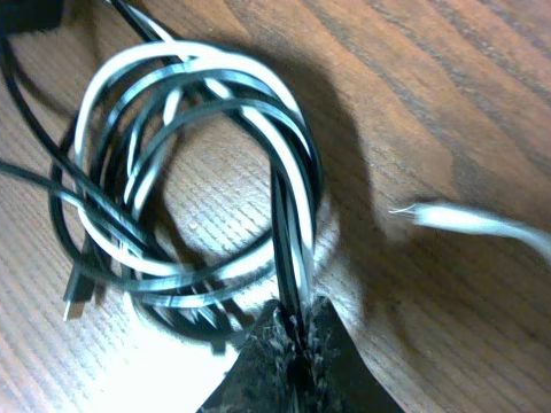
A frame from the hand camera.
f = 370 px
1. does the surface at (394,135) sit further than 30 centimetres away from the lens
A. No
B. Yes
A.
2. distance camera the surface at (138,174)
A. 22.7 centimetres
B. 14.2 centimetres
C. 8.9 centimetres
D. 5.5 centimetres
B.
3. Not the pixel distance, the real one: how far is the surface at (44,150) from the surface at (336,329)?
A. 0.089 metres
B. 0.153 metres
B.
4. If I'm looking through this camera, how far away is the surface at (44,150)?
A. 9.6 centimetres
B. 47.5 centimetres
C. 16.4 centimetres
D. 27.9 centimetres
C.
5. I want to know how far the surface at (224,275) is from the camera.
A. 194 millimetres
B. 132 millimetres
B.
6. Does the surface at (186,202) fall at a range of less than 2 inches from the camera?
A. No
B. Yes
A.
